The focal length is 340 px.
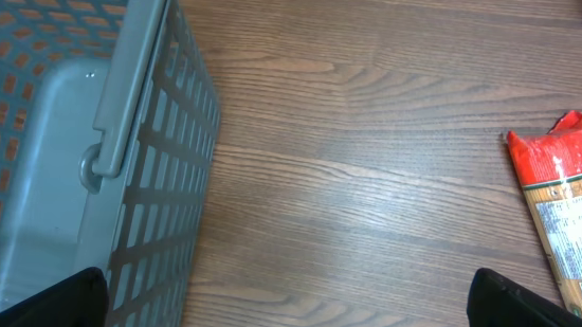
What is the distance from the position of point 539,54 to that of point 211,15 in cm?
40.9

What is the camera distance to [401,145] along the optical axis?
1.348ft

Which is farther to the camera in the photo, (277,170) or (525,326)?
(277,170)

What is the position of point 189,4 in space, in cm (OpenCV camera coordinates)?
(-13.5, -21.1, 45.2)

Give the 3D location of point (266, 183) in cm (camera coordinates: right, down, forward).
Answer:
(-3.0, 2.4, 41.4)

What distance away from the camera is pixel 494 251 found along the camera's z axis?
1.276 feet

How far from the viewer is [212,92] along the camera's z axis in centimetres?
35.1

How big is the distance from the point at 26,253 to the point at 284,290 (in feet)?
1.052

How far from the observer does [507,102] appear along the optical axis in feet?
1.349

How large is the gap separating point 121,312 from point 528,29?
515 millimetres

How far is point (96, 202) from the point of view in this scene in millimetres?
150

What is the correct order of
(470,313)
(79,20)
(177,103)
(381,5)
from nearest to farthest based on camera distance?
(470,313) < (177,103) < (79,20) < (381,5)

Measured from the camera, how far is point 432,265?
0.391 meters

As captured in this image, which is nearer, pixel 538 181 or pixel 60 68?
pixel 538 181

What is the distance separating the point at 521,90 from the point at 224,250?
0.400 metres

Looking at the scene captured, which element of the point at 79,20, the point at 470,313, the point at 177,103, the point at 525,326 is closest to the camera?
the point at 525,326

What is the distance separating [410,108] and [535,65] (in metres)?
0.159

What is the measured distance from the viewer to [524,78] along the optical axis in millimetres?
414

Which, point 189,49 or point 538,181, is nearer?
point 189,49

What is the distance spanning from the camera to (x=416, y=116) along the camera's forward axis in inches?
16.33

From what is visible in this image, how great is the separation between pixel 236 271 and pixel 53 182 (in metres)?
0.259

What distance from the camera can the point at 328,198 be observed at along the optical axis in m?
0.407

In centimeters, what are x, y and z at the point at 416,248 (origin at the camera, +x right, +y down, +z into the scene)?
(14.3, 9.7, 39.4)
